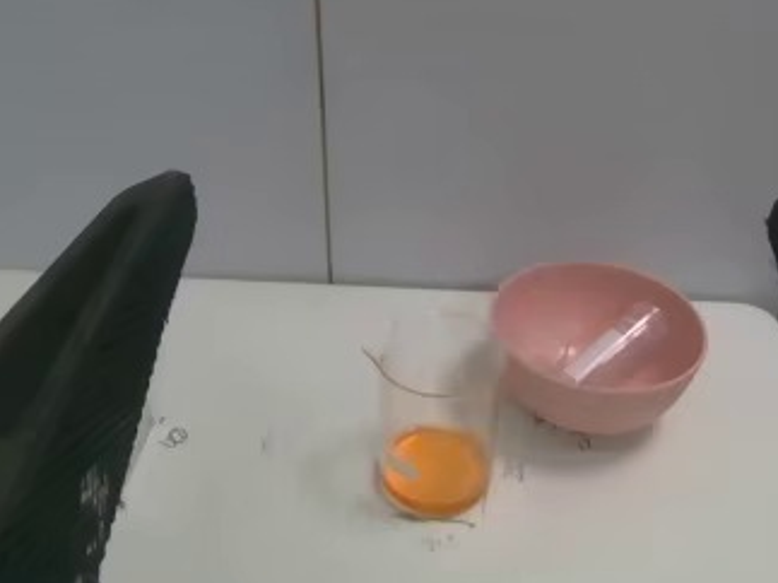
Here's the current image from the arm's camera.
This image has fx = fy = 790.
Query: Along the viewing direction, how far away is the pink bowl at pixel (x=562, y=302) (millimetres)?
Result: It's 607 mm away.
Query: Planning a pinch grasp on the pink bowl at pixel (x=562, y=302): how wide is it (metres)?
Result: Something like 0.141 m.
